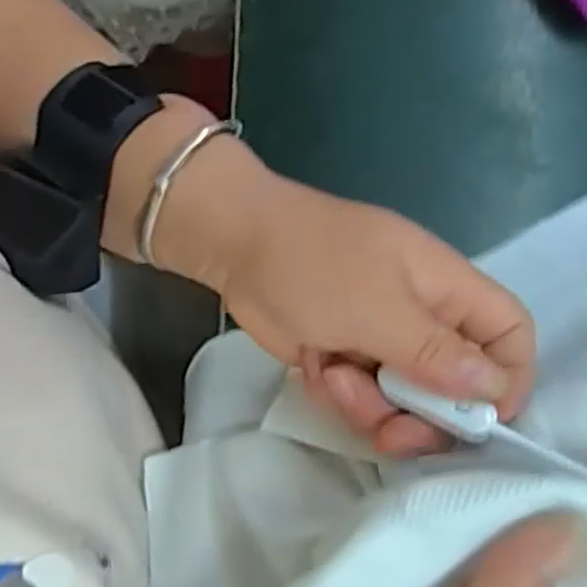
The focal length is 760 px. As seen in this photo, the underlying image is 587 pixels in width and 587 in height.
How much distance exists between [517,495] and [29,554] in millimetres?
138

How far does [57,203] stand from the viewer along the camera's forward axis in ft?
0.874

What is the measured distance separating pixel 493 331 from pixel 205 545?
0.466 ft

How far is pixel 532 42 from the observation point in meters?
0.384

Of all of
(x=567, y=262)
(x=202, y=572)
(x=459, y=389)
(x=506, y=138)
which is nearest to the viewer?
(x=459, y=389)

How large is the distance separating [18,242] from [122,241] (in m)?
0.045

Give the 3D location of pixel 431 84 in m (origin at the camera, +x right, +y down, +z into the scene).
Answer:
(0.070, -0.106, 0.386)

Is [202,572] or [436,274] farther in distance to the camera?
[202,572]

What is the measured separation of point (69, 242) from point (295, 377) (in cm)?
11.7

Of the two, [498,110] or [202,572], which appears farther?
[498,110]

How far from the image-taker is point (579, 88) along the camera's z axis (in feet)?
1.237

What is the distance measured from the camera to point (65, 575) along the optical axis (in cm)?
22.2

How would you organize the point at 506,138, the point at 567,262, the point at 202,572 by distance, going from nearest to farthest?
the point at 202,572, the point at 567,262, the point at 506,138

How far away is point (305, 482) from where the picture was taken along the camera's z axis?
0.294 metres

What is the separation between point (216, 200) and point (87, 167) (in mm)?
52

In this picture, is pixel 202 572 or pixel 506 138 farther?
pixel 506 138

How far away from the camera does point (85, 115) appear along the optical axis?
0.276m

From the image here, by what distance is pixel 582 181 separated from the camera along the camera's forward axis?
1.179ft

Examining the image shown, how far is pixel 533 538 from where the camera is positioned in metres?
0.217

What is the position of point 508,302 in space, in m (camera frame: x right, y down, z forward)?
(0.074, 0.003, 0.260)

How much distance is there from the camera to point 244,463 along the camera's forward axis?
1.023 feet

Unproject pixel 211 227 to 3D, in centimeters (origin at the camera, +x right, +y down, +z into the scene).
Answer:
(-2.8, -2.3, 26.3)
